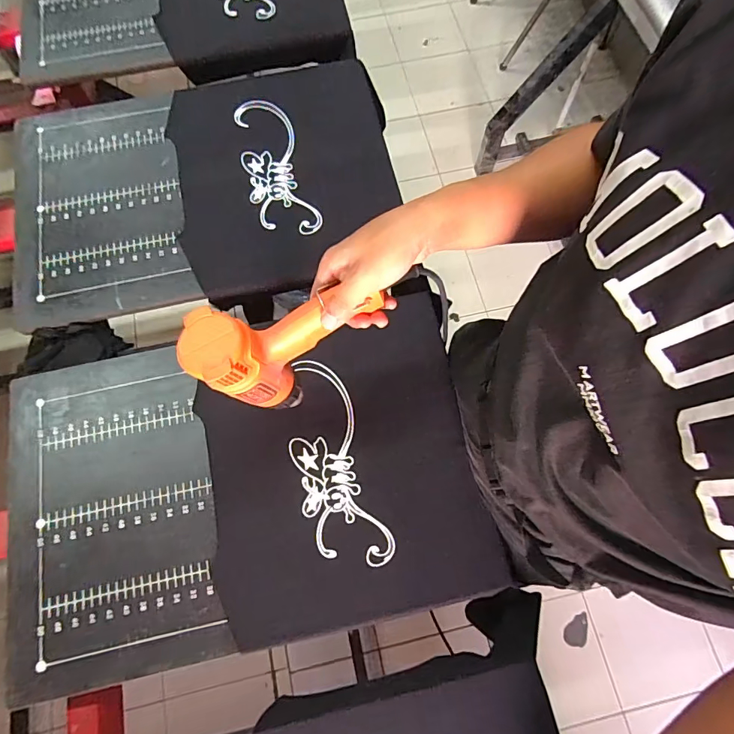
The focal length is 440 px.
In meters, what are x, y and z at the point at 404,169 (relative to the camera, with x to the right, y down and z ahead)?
(0.176, -0.935, 2.094)

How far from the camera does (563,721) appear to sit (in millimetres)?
1236

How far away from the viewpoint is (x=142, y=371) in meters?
0.624

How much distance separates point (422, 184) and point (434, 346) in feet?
4.547

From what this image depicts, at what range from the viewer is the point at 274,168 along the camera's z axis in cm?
73.1

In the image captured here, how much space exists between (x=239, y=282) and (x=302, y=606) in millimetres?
449

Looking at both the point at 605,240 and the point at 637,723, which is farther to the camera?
the point at 637,723

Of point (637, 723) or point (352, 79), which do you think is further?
point (637, 723)

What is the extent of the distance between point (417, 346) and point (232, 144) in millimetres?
468

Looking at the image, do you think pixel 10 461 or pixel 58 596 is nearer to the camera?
pixel 58 596

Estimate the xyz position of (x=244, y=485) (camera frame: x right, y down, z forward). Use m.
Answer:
(-0.160, 0.154, 0.576)

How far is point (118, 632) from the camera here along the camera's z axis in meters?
0.526

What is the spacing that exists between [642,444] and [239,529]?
46.6 cm

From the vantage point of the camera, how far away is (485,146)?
167.5 cm

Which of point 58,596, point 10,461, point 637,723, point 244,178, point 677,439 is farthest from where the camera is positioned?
point 637,723

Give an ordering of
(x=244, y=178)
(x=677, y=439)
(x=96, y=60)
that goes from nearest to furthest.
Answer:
1. (x=677, y=439)
2. (x=244, y=178)
3. (x=96, y=60)

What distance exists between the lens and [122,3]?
34.07 inches

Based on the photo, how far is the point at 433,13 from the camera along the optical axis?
86.92 inches

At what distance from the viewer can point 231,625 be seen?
0.523 m

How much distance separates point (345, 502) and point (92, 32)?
990 millimetres

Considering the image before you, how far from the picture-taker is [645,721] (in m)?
1.235

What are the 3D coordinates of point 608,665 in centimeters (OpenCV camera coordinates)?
(71.2, 88.1, 130.7)

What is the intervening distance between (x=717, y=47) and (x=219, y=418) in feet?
1.892
